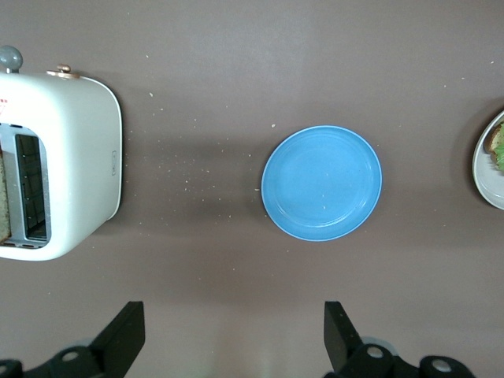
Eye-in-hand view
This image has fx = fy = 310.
**Question:** Is the toaster farther from the right or left edge of the photo? Return JSON.
**Answer:** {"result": "right"}

**Question:** Should a hand pushing the toaster toward the gripper rest on its left side, camera's view? Return JSON.
**Answer:** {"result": "yes"}

